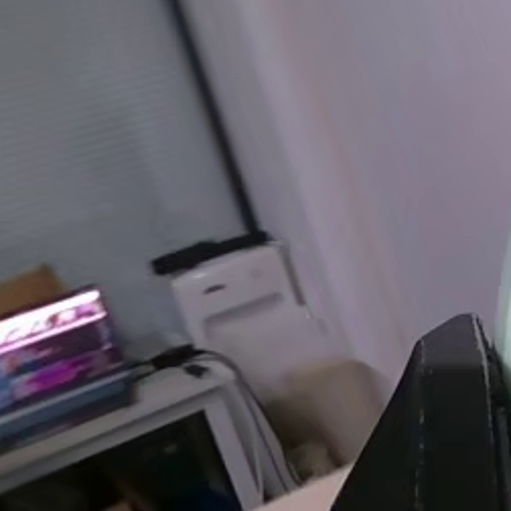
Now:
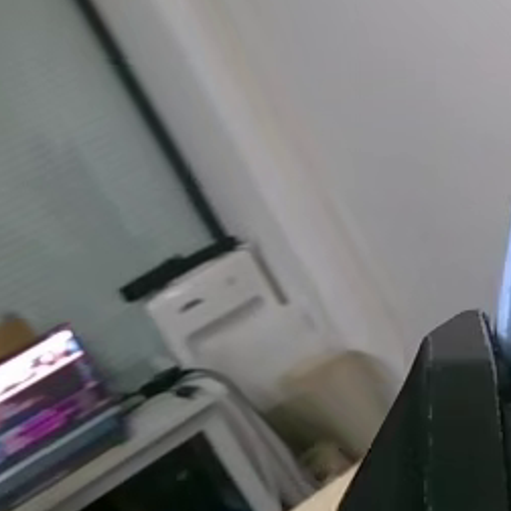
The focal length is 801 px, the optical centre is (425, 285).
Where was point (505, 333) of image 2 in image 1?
on the gripper
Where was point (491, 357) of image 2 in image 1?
on the gripper
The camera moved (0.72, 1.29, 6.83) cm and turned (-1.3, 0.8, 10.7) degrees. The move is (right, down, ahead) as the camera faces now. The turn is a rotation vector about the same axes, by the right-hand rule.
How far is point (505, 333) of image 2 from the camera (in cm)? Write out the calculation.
In image 1: it moves with the camera, so can't triangulate
Depth by eye ≈ 8.9 cm
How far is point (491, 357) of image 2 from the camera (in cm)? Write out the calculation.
In image 1: it moves with the camera, so can't triangulate
Depth by eye ≈ 7.9 cm
